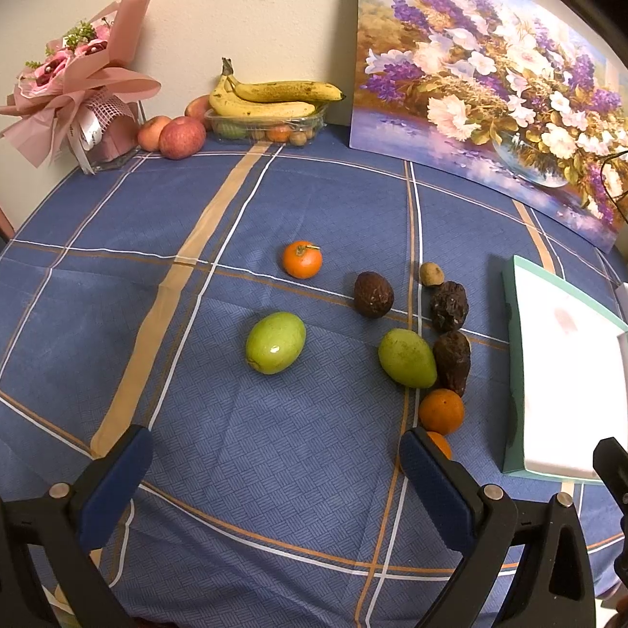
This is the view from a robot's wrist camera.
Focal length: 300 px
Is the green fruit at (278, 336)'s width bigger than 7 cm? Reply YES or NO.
NO
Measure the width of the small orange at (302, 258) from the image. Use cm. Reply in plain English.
The real width of the small orange at (302, 258) is roughly 3.5 cm.
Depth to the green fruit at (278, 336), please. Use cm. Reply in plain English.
Looking through the camera, the green fruit at (278, 336) is about 20.9 cm away.
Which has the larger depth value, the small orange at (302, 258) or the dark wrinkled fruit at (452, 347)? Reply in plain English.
Measured from the camera, the farther of the small orange at (302, 258) and the dark wrinkled fruit at (452, 347) is the small orange.
